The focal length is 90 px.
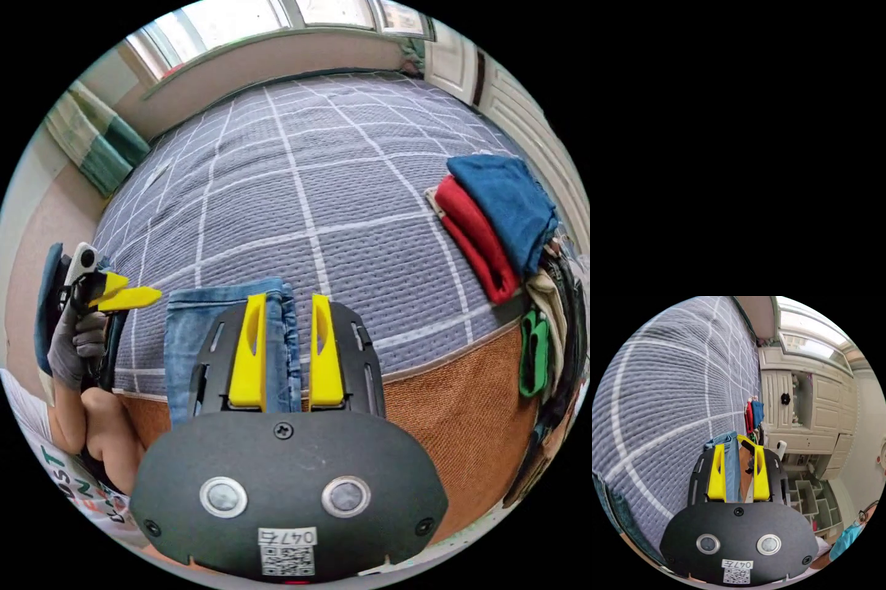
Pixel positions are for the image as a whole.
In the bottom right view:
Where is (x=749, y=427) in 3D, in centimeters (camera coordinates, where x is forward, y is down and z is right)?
(75.2, -15.8, 8.3)

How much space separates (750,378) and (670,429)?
40.98 inches

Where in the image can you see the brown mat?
(744, 473)

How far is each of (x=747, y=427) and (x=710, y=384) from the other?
54.0 cm

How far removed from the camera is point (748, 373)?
712mm

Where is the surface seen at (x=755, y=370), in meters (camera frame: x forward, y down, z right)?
(1.025, -1.165, 0.242)

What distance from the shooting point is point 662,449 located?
4.50 inches

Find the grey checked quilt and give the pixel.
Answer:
[668,387]

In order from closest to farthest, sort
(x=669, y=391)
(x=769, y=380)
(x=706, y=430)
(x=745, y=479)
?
(x=669, y=391) < (x=706, y=430) < (x=745, y=479) < (x=769, y=380)

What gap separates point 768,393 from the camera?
1419mm

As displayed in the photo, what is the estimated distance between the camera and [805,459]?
238.5 cm

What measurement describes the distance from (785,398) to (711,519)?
1772mm

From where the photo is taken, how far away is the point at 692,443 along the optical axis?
186 mm

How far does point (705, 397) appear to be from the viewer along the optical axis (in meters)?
0.209

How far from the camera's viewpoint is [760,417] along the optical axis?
0.861m

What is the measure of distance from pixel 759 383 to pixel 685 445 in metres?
1.738

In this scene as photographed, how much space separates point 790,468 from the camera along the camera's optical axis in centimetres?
260.9

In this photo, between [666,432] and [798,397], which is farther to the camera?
[798,397]

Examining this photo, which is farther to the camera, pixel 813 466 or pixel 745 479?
pixel 813 466
